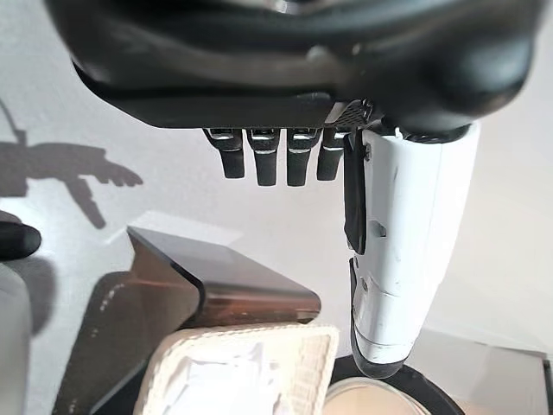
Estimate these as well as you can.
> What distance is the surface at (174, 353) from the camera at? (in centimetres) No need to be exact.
30 centimetres
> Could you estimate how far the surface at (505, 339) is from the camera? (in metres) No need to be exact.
1.38 metres
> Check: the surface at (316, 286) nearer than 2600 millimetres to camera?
yes
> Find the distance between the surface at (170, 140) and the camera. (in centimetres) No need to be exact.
70 centimetres
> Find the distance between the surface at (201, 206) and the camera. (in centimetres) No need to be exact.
76 centimetres
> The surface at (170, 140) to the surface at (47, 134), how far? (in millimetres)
237 millimetres
